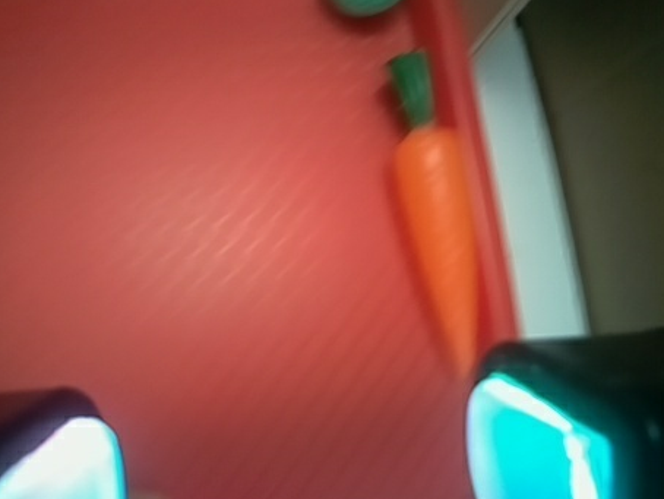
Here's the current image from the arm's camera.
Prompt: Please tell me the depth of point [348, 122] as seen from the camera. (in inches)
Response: Roughly 9.3 in.

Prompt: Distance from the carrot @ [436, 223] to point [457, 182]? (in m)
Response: Roughly 0.020 m.

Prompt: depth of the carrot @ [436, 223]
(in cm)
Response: Roughly 21.4 cm.

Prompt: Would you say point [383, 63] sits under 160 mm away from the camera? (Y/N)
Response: N.

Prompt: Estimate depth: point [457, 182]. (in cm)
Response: Roughly 21.4 cm.

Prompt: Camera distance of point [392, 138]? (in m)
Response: Roughly 0.238 m.

